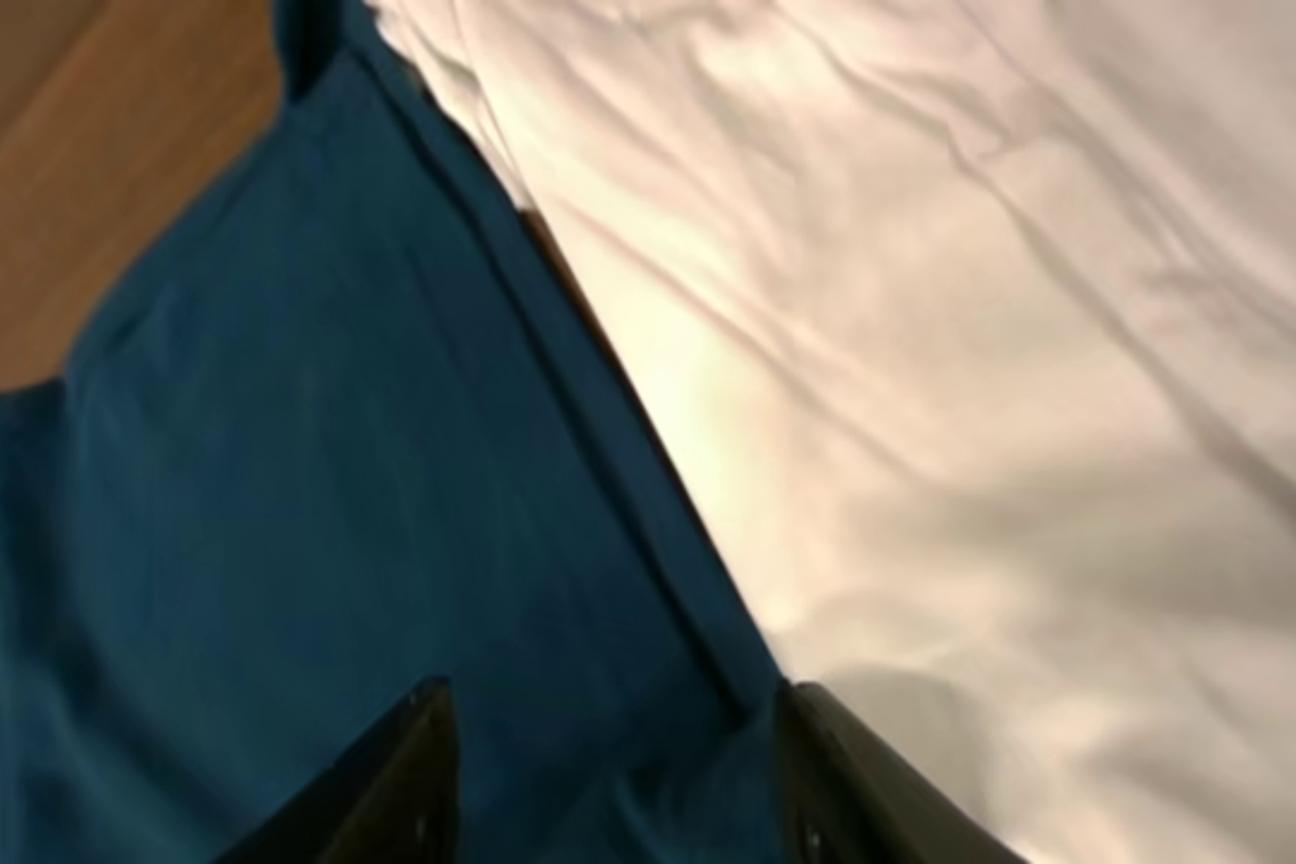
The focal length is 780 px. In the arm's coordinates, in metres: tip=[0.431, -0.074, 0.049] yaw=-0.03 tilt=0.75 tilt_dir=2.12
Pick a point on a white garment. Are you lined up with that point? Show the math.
White garment: pixel (985, 243)
Spot straight below the gripper: (769, 666)
Gap right in the picture ≈ 0.042 m
Gap up in the picture ≈ 0.072 m
Picture right, in the arm's axes = (cos(yaw), sin(yaw)) = (cos(-0.03), sin(-0.03)) = (1.000, -0.030)
Picture up, in the arm's axes = (-sin(yaw), cos(yaw)) = (0.030, 1.000)
Move = gap right · picture right + gap up · picture up = 0.042 · (1.000, -0.030) + 0.072 · (0.030, 1.000) = (0.044, 0.071) m
Target = tip + move = (0.431, -0.074) + (0.044, 0.071) = (0.475, -0.003) m
Distance to move = √(0.044² + 0.071²) = 0.084 m
Lined up (within 0.02 m)? 0.084 ≥ 0.02, so no
